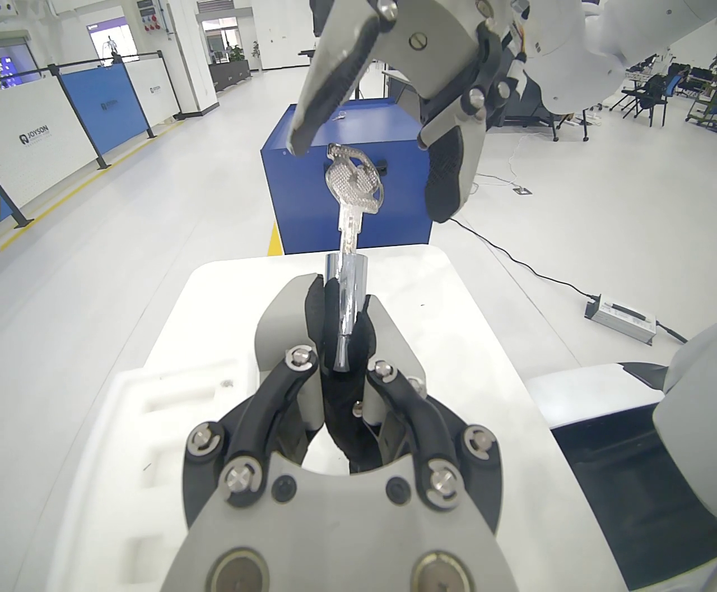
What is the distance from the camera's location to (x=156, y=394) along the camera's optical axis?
368 millimetres

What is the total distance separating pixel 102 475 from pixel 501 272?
173.3cm

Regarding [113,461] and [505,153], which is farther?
[505,153]

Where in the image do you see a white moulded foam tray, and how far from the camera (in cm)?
(168, 404), 35.9 cm

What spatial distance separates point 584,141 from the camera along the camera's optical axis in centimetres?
308.6

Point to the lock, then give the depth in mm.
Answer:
(347, 280), 119 mm

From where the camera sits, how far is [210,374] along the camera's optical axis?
389 millimetres

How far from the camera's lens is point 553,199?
2082mm

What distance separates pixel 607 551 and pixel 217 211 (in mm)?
2519

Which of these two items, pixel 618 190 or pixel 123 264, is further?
pixel 618 190

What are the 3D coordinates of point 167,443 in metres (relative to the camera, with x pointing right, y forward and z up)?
(-0.219, 0.322, -0.176)

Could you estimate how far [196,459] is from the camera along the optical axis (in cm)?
6.3

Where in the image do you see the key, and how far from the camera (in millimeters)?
(356, 183), 129 millimeters

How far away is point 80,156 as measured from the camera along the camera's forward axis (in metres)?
2.93

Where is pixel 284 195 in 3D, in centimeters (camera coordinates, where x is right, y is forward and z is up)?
(-13.9, 63.4, 25.0)

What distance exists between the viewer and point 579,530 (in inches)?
10.02

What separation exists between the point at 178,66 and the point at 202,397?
654.4cm

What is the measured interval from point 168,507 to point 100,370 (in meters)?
1.23

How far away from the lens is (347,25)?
0.08 metres
